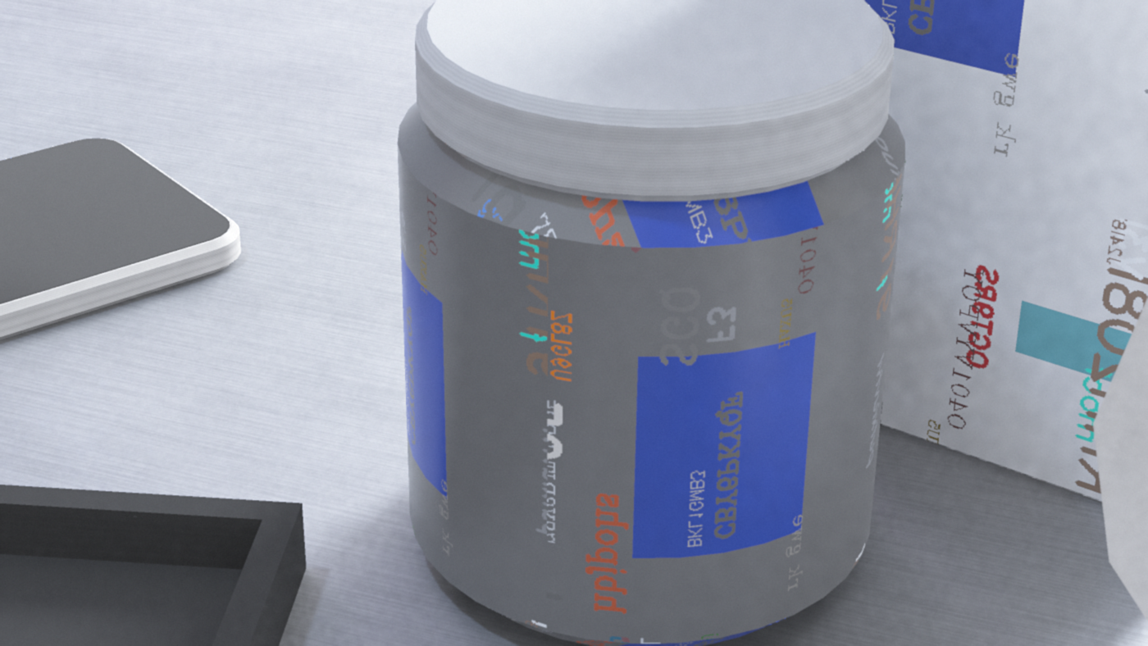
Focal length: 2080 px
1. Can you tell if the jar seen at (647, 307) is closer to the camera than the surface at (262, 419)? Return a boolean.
True
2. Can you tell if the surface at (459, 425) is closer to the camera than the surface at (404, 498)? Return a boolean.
True
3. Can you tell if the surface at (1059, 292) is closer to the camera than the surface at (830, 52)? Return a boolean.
False
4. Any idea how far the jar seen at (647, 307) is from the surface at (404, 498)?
~10cm
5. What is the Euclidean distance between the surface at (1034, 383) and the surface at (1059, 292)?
~2cm
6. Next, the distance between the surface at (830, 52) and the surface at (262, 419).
~15cm
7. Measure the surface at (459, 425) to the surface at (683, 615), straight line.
~5cm
